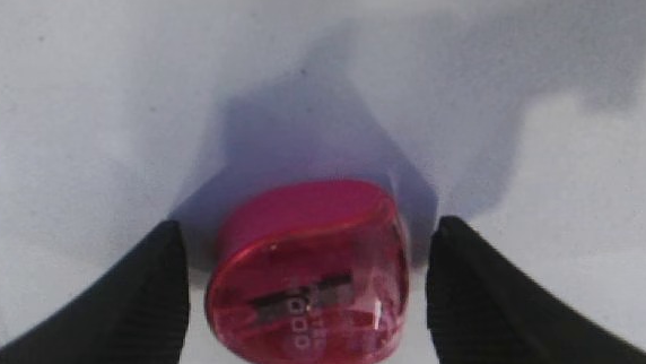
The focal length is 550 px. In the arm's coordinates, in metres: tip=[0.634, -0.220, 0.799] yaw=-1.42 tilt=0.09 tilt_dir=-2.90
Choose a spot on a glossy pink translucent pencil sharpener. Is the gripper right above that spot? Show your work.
Glossy pink translucent pencil sharpener: pixel (310, 286)
Spot straight below the gripper: (305, 235)
Gap right in the picture ≈ 0.000 m
Gap up in the picture ≈ 0.000 m
Picture right, in the arm's axes = (cos(yaw), sin(yaw)) = (cos(-1.42), sin(-1.42)) = (0.150, -0.989)
Picture up, in the arm's axes = (-sin(yaw), cos(yaw)) = (0.989, 0.150)
Move = gap right · picture right + gap up · picture up = 0.000 · (0.150, -0.989) + 0.000 · (0.989, 0.150) = (0.000, 0.000) m
New position = tip + move = (0.634, -0.220) + (0.000, 0.000) = (0.634, -0.220) m
Distance to move = √(0.000² + 0.000²) = 0.000 m
Lined up (within 0.02 m)? 0.000 < 0.02, so yes
